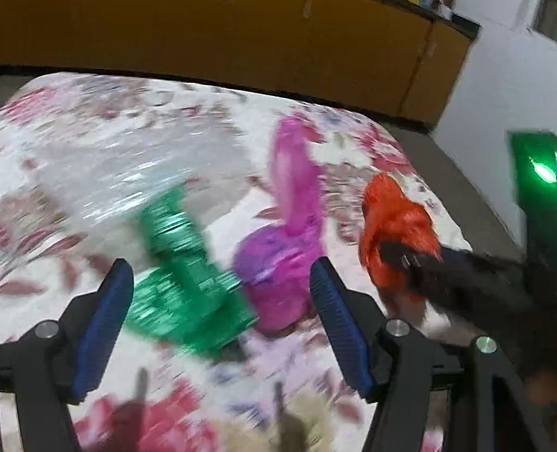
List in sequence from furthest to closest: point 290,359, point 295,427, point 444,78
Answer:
1. point 444,78
2. point 290,359
3. point 295,427

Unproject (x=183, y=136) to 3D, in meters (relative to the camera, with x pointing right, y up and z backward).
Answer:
(-0.099, 0.095, -0.327)

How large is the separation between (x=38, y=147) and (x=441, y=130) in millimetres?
2259

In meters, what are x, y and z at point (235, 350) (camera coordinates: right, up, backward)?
(-0.023, -0.075, -0.187)

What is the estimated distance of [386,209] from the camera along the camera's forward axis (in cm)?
25.3

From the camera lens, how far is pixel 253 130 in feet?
1.230

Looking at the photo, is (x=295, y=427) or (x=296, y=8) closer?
(x=295, y=427)

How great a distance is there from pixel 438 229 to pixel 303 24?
145.0 cm

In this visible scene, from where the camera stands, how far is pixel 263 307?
187 mm

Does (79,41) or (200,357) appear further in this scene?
(79,41)

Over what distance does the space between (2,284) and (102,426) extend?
4.39 inches

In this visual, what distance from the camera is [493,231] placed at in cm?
143.5

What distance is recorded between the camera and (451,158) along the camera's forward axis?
1900mm

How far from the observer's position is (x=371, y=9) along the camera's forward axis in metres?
1.386

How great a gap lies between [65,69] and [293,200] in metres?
1.694

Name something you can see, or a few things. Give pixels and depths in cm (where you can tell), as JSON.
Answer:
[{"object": "pink plastic bag", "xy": [287, 257], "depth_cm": 19.5}, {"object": "shiny green wrapper", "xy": [182, 278], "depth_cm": 19.0}, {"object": "clear crinkled plastic sheet", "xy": [118, 166]}]

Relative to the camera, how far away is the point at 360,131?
1.500ft

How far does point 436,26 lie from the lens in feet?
4.902
